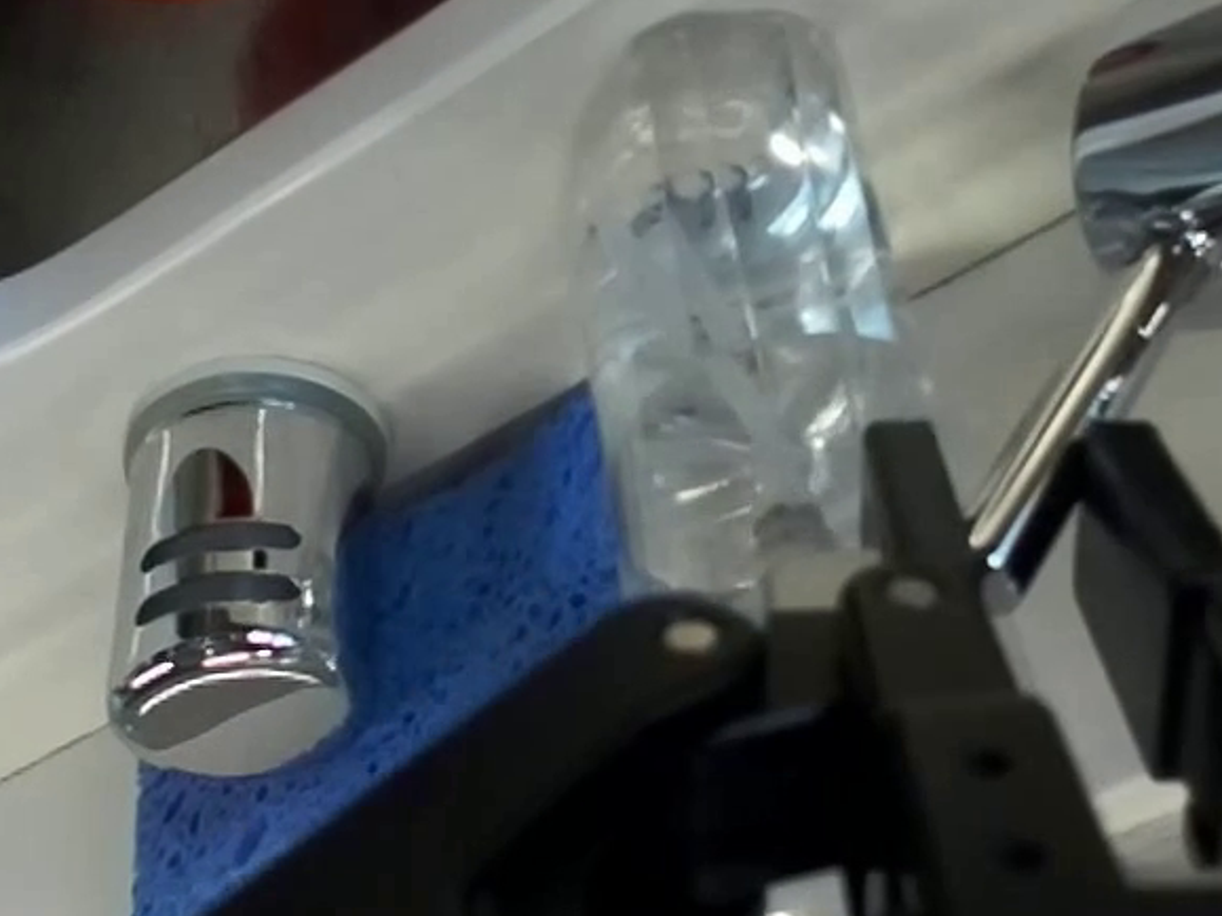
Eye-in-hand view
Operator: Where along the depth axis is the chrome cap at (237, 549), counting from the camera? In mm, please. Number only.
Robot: 245
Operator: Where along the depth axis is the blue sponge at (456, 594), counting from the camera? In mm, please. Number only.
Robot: 264
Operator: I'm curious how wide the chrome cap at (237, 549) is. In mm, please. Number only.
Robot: 35
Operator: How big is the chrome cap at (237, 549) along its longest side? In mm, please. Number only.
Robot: 67
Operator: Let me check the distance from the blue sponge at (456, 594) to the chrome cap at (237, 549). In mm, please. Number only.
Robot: 38
